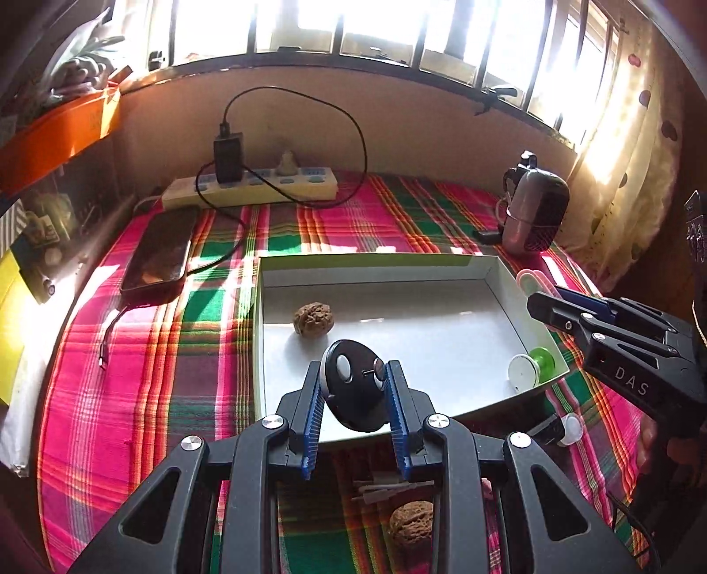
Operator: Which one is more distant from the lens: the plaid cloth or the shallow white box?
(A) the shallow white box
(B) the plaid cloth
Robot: A
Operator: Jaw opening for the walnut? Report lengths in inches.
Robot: 1in
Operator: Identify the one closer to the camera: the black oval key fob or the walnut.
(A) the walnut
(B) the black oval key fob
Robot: B
